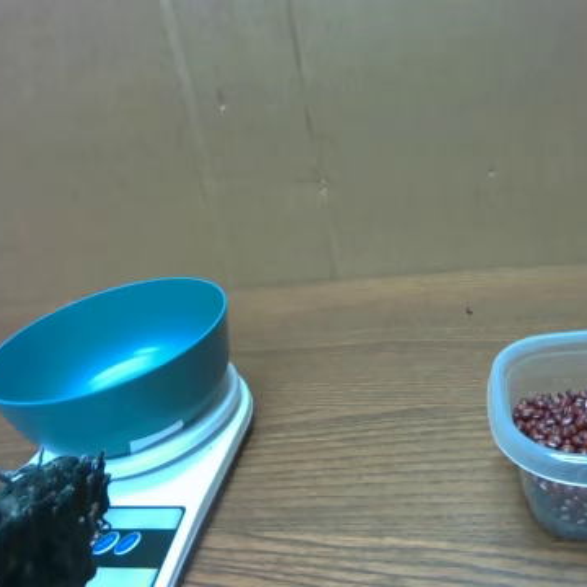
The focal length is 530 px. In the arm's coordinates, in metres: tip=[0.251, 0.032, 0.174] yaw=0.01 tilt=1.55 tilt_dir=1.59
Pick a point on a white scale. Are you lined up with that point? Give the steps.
White scale: pixel (157, 522)
Spot straight below the gripper: below the picture
Gap right in the picture ≈ -0.150 m
Gap up in the picture ≈ 0.152 m
Picture right, in the arm's axes = (cos(yaw), sin(yaw)) = (cos(0.01), sin(0.01)) = (1.000, 0.010)
Picture up, in the arm's axes = (-sin(yaw), cos(yaw)) = (-0.010, 1.000)
Move = gap right * picture right + gap up * picture up = -0.150 * (1.000, 0.010) + 0.152 * (-0.010, 1.000) = (-0.152, 0.150) m
Target = tip + move = (0.251, 0.032) + (-0.152, 0.150) = (0.099, 0.182) m
Distance to move = sqrt((-0.152)^2 + 0.150^2) = 0.214 m
Lined up (within 0.02 m)? 0.214 >= 0.02, so no
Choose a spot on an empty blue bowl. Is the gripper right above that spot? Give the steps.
Empty blue bowl: pixel (108, 364)
Spot straight below the gripper: below the picture
Gap right in the picture ≈ -0.238 m
Gap up in the picture ≈ 0.297 m
Picture right, in the arm's axes = (cos(yaw), sin(yaw)) = (cos(0.01), sin(0.01)) = (1.000, 0.010)
Picture up, in the arm's axes = (-sin(yaw), cos(yaw)) = (-0.010, 1.000)
Move = gap right * picture right + gap up * picture up = -0.238 * (1.000, 0.010) + 0.297 * (-0.010, 1.000) = (-0.241, 0.295) m
Target = tip + move = (0.251, 0.032) + (-0.241, 0.295) = (0.010, 0.327) m
Distance to move = sqrt((-0.241)^2 + 0.295^2) = 0.381 m
Lined up (within 0.02 m)? 0.381 >= 0.02, so no
